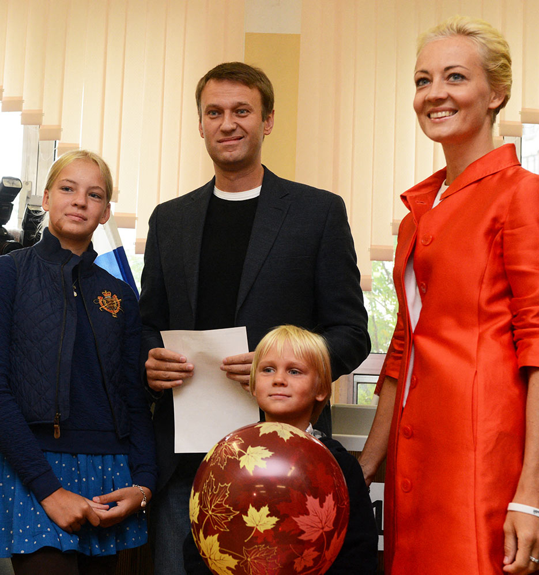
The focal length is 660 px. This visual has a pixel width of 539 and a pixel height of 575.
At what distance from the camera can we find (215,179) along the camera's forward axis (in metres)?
1.83

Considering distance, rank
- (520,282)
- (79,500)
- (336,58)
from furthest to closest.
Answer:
(336,58) → (79,500) → (520,282)

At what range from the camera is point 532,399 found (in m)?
1.13

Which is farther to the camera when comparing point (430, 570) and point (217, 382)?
point (217, 382)

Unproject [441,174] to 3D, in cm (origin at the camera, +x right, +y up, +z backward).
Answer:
(39, 26, -150)

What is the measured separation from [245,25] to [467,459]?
279 cm

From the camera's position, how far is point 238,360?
4.87ft

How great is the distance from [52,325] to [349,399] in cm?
199

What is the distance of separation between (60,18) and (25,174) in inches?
32.3

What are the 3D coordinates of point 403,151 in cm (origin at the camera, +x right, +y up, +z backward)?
(66, 67, -321)

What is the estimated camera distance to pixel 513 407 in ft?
3.82

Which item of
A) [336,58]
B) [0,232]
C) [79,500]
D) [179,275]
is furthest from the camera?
[336,58]

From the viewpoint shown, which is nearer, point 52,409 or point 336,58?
point 52,409

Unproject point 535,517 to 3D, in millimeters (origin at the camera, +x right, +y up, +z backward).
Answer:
(441, -381, -1086)

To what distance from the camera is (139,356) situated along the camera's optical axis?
168 centimetres

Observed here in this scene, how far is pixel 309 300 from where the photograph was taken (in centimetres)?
165

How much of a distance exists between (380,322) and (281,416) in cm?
220

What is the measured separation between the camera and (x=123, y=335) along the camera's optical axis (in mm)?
1675

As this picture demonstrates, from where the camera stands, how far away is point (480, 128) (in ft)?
4.44

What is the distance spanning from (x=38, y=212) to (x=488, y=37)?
2270 millimetres

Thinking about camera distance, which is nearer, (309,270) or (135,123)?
(309,270)

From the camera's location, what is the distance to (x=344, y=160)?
10.6 feet

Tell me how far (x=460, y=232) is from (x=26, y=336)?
983 millimetres
